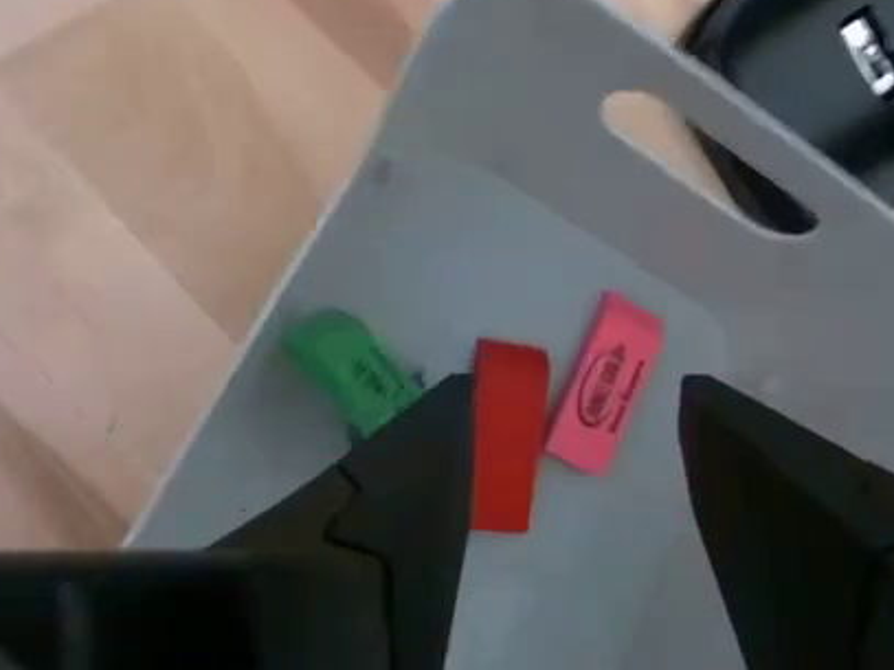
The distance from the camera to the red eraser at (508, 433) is 18 cm.
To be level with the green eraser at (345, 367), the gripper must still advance 5 cm.
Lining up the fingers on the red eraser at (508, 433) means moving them 1 cm to the left and 5 cm down.
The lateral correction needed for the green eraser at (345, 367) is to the left.
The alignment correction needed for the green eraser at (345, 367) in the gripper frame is 5 cm to the left and 2 cm down.
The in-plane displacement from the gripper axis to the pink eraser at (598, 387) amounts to 1 cm to the right and 4 cm down.
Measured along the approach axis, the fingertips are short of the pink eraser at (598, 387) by 8 cm.
